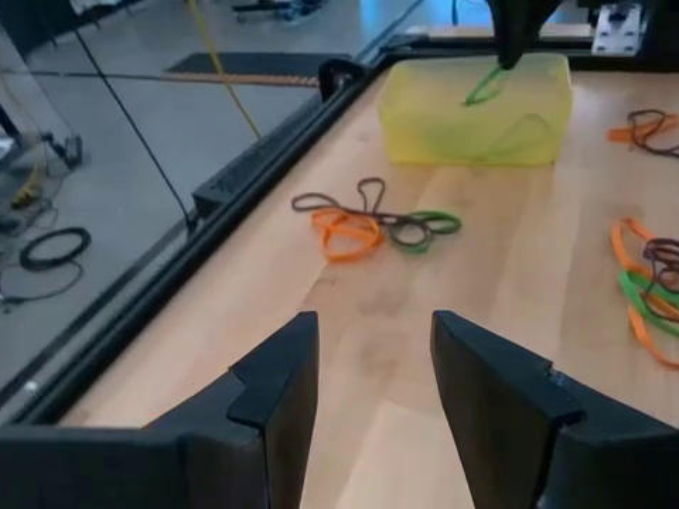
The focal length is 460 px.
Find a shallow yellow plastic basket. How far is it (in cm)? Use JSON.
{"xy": [504, 132], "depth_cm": 44.2}
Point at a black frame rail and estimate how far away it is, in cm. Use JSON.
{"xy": [347, 78], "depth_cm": 66.0}
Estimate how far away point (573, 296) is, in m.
0.334
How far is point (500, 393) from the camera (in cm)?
7.2
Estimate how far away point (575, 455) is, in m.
0.054
